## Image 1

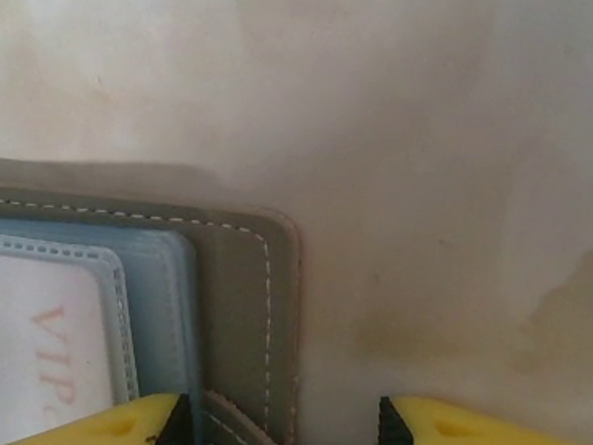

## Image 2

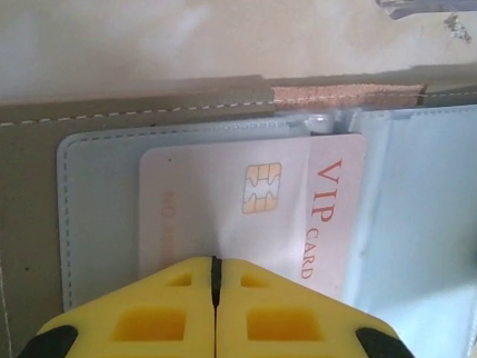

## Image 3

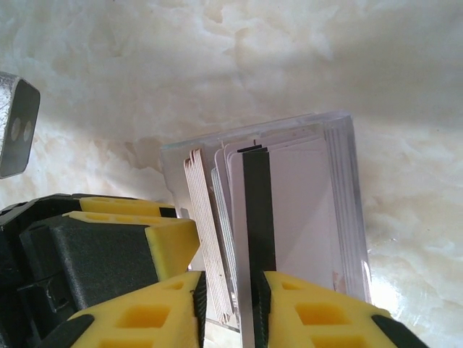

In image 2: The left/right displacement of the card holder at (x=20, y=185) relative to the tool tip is 4 centimeters to the left.
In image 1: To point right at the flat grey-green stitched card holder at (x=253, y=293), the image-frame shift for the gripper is up.
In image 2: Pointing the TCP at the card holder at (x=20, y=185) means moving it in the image up.
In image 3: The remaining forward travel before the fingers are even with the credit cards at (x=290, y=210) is 2 centimeters.
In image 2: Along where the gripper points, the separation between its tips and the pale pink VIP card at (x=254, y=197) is 1 centimeter.
